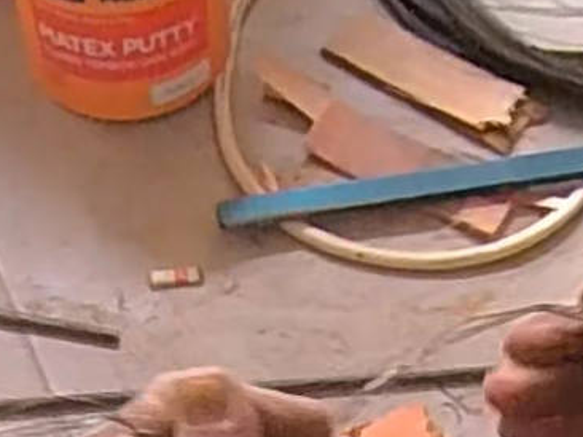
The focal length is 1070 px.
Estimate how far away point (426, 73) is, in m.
0.764
